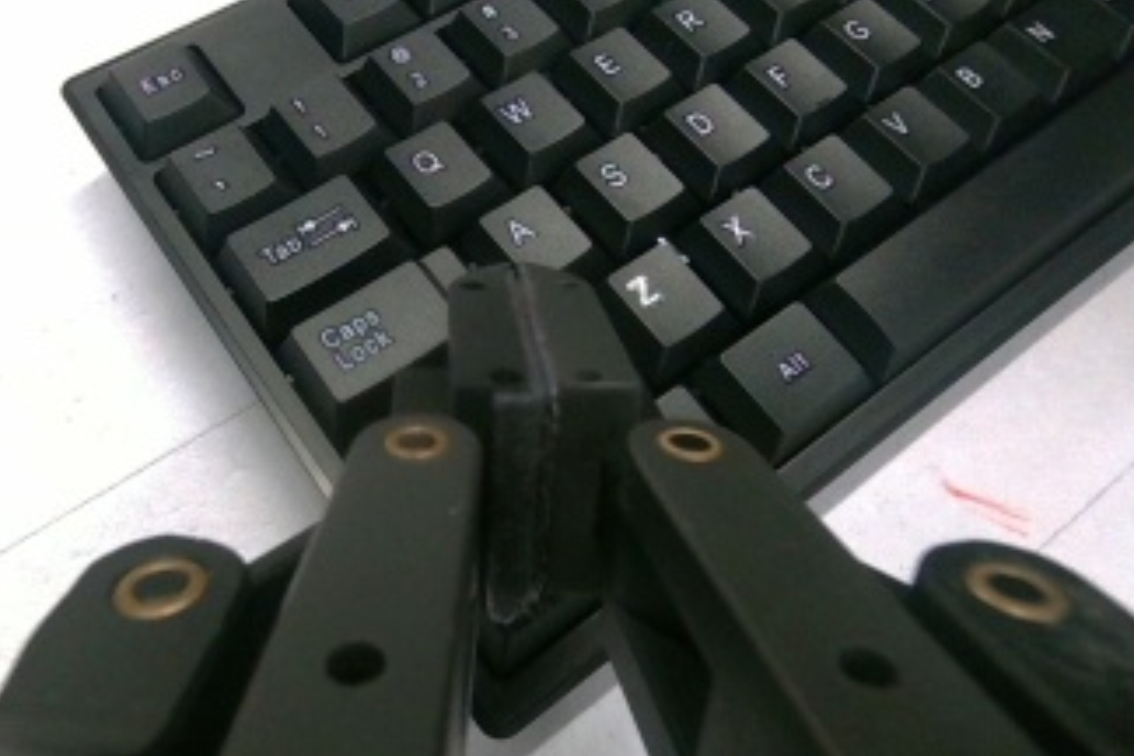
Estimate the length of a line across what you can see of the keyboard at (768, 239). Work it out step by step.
True span ≈ 15.9 cm
Opposite edges: (159, 239), (1128, 239)
Apparent span = 1128 - 159 = 969 px
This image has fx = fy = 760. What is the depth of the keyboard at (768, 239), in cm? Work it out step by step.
Depth = focal length · true span / apparent span = 760 · 15.9 / 969 = 12.5 cm
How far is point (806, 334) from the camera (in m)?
0.111
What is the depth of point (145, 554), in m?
0.066
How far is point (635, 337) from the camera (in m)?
0.111
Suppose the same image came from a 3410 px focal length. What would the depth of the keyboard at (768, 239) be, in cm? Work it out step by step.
Depth = focal length · true span / apparent span = 3410 · 15.9 / 969 = 56.0 cm
